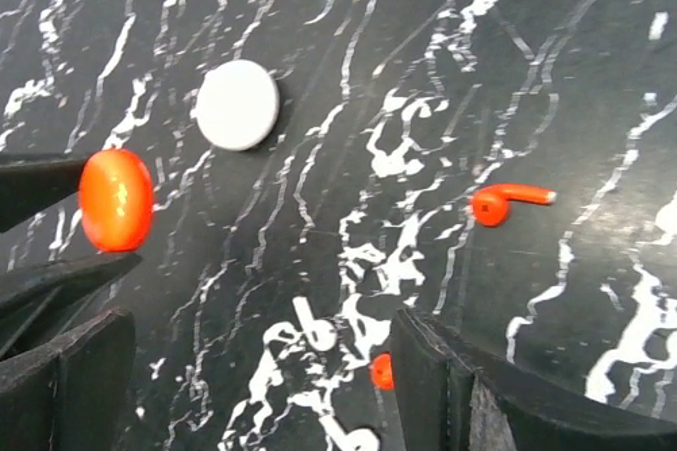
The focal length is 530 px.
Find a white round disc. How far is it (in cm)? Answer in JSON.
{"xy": [239, 97], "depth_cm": 29.3}
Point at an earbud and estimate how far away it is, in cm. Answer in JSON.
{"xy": [488, 203], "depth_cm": 22.3}
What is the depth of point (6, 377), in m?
0.09
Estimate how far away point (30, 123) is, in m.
0.43
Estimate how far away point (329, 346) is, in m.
0.27
